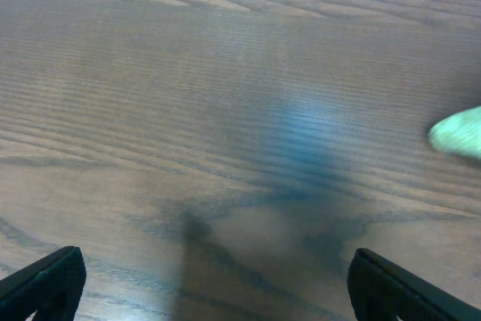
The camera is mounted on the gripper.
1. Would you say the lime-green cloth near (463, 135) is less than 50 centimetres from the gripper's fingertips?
Yes.
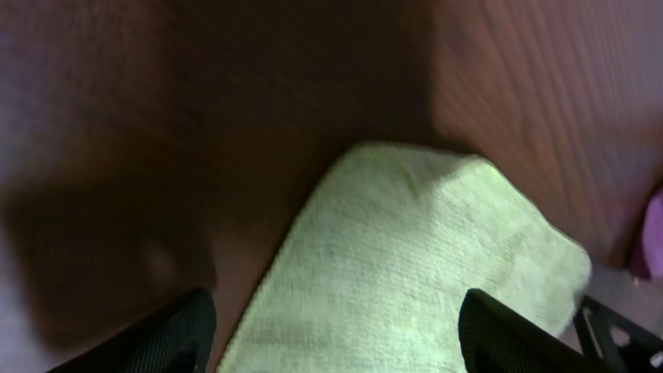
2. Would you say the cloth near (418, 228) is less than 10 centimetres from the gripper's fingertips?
Yes.
